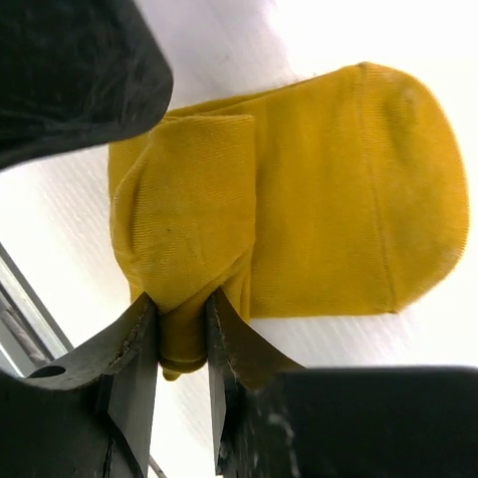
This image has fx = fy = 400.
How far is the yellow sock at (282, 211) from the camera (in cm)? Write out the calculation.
Physical size ~ 10.8 cm
Edges: (118, 260), (460, 159)
Apparent size = sqrt((460 - 118)**2 + (260 - 159)**2) = 357 px
Distance = focal length * physical size / apparent size = 400 * 10.8 / 357 = 12.1 cm
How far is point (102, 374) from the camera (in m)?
0.071
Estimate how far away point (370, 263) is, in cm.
12.9
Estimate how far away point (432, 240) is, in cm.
12.2
